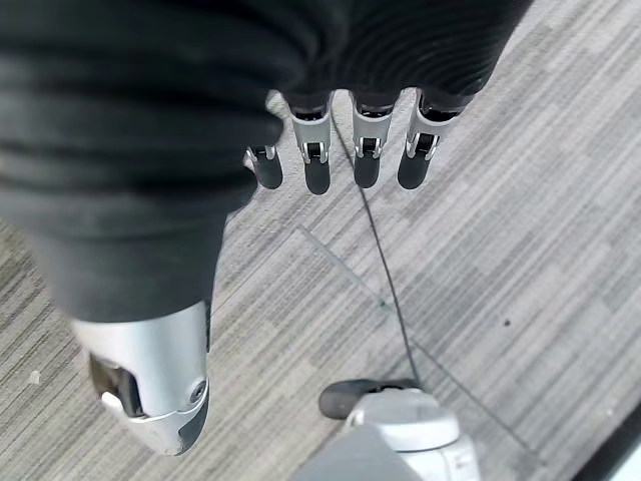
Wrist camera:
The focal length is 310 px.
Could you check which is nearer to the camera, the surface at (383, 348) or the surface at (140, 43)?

the surface at (140, 43)

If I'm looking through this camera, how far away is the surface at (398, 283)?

around 56.3cm

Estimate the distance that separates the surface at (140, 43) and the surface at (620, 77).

around 85.7cm

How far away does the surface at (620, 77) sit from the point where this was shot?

around 56.8cm

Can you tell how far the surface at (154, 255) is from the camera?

around 5.9cm

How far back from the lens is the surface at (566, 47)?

around 58.7cm

